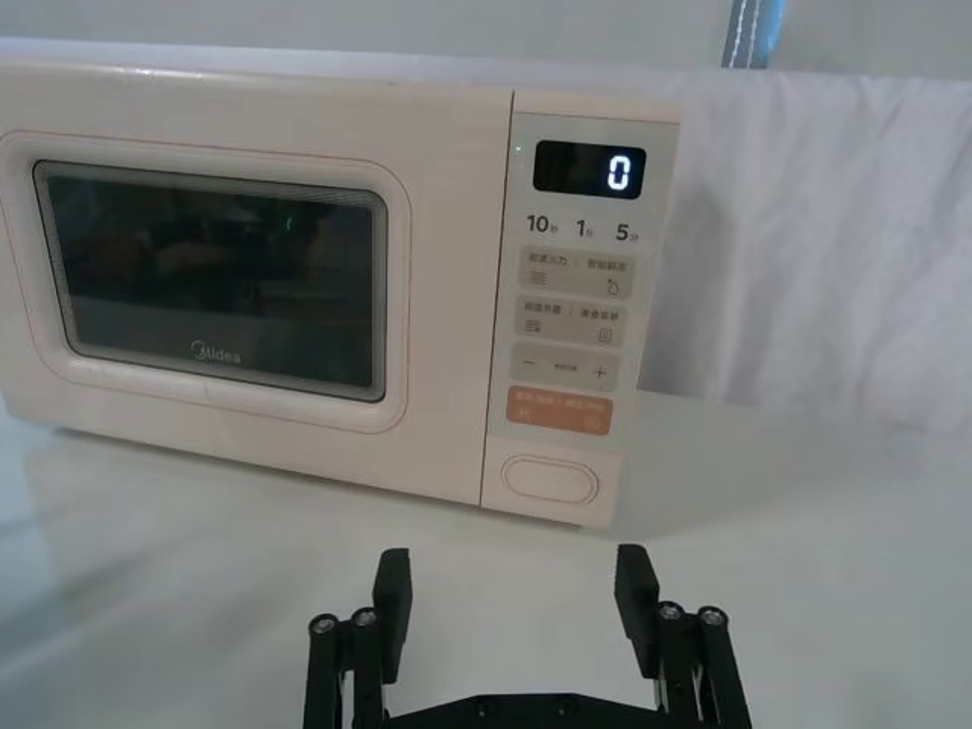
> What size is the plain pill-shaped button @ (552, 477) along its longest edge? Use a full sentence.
In real life, the plain pill-shaped button @ (552, 477) is about 5.6 cm long.
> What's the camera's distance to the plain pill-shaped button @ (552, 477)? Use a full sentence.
In this image, the depth of the plain pill-shaped button @ (552, 477) is roughly 35.6 cm.
